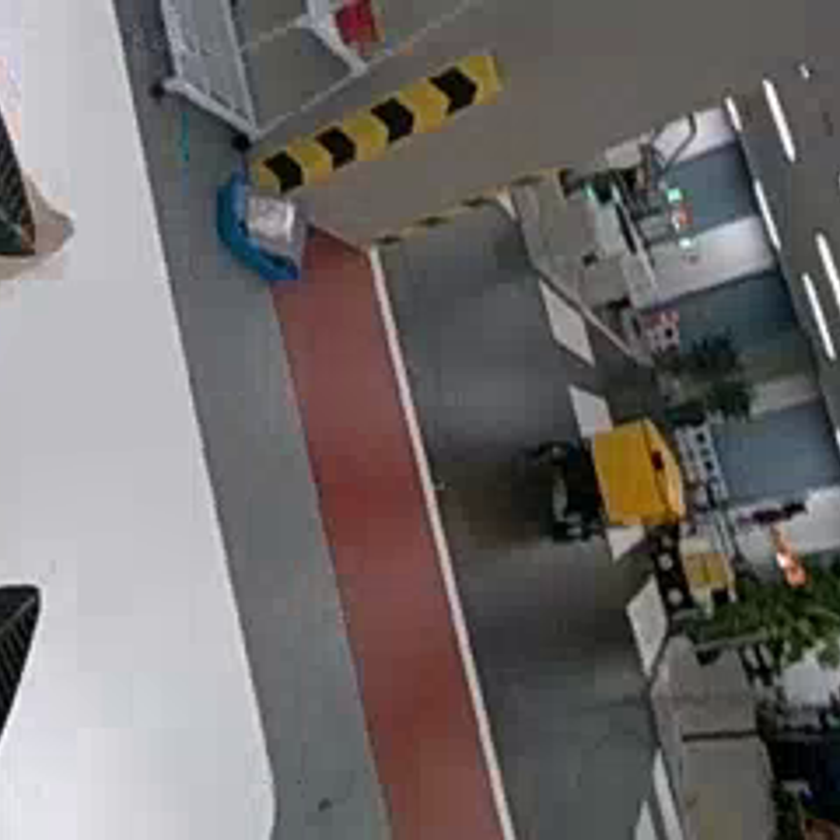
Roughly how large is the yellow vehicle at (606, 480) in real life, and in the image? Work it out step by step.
Physical size: about 70.8 cm
Edge pixels: (554, 490), (678, 467)
Size in the image = sqrt((678 - 554)^2 + (490 - 467)^2) = 126 px
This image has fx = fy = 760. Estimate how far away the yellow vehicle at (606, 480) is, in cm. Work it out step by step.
Depth = focal length * physical size / size in the image = 760 * 70.8 / 126 = 427.0 cm
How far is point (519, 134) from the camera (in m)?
2.357
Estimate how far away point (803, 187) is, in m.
8.977
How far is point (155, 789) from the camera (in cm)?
37.9
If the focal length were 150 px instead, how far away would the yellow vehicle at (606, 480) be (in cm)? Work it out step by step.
Depth = focal length * physical size / size in the image = 150 * 70.8 / 126 = 84.3 cm
